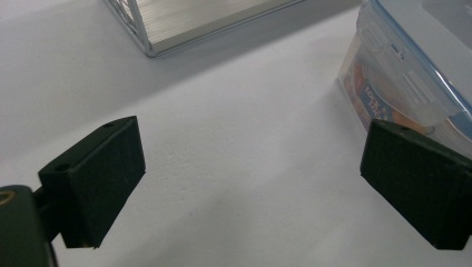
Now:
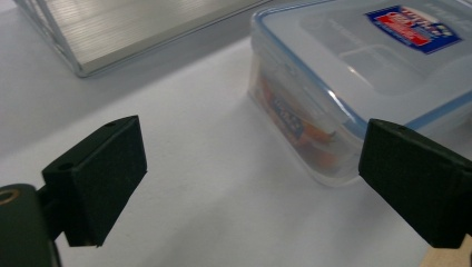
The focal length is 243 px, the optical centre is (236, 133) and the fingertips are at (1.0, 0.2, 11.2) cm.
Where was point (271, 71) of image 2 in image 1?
[371, 53]
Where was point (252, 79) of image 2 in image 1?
[345, 64]
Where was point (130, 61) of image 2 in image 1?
[197, 44]
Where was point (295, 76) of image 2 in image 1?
[401, 58]
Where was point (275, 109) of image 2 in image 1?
[363, 98]
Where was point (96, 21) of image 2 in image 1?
[166, 3]
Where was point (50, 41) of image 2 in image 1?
[124, 22]
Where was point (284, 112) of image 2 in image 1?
[373, 102]
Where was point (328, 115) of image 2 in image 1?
[433, 105]
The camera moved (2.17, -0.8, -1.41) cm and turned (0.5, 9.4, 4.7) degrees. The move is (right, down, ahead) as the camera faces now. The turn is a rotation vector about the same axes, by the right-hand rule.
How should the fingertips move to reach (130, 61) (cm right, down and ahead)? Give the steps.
Match in image 1: (197, 44)
Lens distortion: small
Without the rotation = (197, 44) rotated by (-0.5, -9.4, -4.7) degrees = (147, 48)
Parallax in x = 147 - 130 = 17 px
Pixels from centre = 147 - 236 = -89 px
Depth = (focal length * move right - pixels from centre * move ahead) / parallax = (243 * 2.17 - (-89) * (-1.41)) / 17 = (527.31 - 125.49) / 17 = 401.82 / 17 = 23.6 cm
Right of the camera = (x - centre x) * depth / focal length = (130 - 236) * 23.6 / 243 = -10.3 cm
Down from the camera = (y - centre y) * depth / focal length = (61 - 133) * 23.6 / 243 = -7.0 cm
Offset = (right, down, depth) - fingertips = (-10.3, -7.0, 23.6) - (1.0, 0.2, 11.2) = (-11.3, -7.2, 12.4) cm
Between the fingers? no
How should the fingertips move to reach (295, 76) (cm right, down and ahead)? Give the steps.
Match in image 1: (401, 58)
Lens distortion: small
Without the rotation = (401, 58) rotated by (-0.5, -9.4, -4.7) degrees = (342, 56)
Parallax in x = 342 - 295 = 47 px
Pixels from centre = 342 - 236 = 106 px
Depth = (focal length * move right - pixels from centre * move ahead) / parallax = (243 * 2.17 - 106 * (-1.41)) / 47 = (527.31 - (-149.46)) / 47 = 676.77 / 47 = 14.4 cm
Right of the camera = (x - centre x) * depth / focal length = (295 - 236) * 14.4 / 243 = 3.5 cm
Down from the camera = (y - centre y) * depth / focal length = (76 - 133) * 14.4 / 243 = -3.4 cm
Offset = (right, down, depth) - fingertips = (3.5, -3.4, 14.4) - (1.0, 0.2, 11.2) = (2.5, -3.6, 3.2) cm
Between the fingers? no
